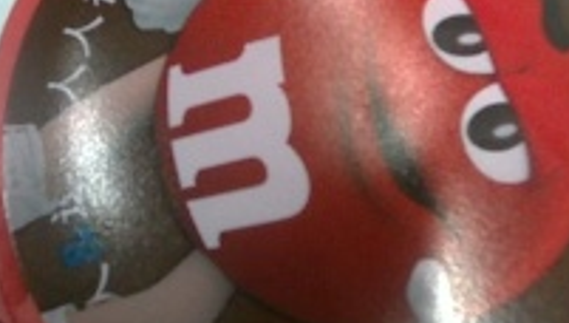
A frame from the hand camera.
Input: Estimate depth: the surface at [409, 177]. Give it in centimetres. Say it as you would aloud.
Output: Four centimetres.
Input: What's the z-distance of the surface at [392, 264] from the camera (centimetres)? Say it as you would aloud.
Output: Four centimetres.
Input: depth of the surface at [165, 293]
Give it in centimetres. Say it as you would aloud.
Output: Four centimetres.
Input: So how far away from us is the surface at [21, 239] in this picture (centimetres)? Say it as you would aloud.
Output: Four centimetres.
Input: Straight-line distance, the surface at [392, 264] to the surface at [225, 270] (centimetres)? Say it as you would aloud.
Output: One centimetre.
